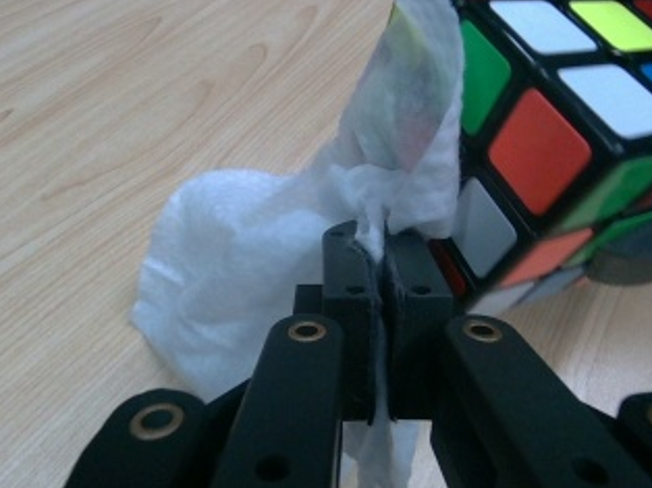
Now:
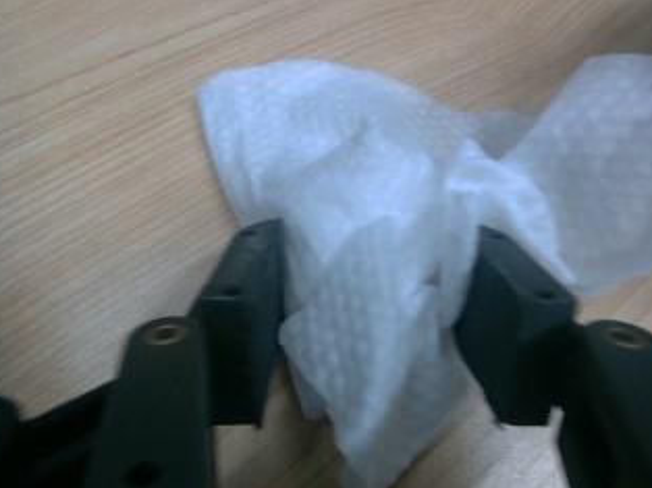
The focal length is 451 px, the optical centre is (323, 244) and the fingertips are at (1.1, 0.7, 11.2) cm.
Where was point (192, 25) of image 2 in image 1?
[0, 256]
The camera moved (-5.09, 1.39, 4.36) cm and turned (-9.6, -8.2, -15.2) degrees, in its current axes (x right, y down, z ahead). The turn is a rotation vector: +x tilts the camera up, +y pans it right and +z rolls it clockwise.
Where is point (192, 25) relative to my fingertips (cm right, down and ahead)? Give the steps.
Match in image 1: (0, 256)
Lens distortion: small
Corrected for the turn = (0, 256) rotated by (9.6, 8.2, 15.2) degrees = (99, 111)
Disparity in x = 99 - 192 = -93 px
Pixels from centre = 99 - 323 = -224 px
Depth = (focal length * move right - pixels from centre * move ahead) / disparity = (451 * (-5.09) - (-224) * 4.36) / (-93) = (-2295.59 - (-976.64)) / (-93) = -1318.95 / (-93) = 14.2 cm
Right of the camera = (x - centre x) * depth / focal length = (192 - 323) * 14.2 / 451 = -4.1 cm
Down from the camera = (y - centre y) * depth / focal length = (25 - 244) * 14.2 / 451 = -6.9 cm
From the fingertips = (right, down, depth) - fingertips = (-4.1, -6.9, 14.2) - (1.1, 0.7, 11.2) = (-5.2, -7.6, 3.0) cm
Between the fingers? no
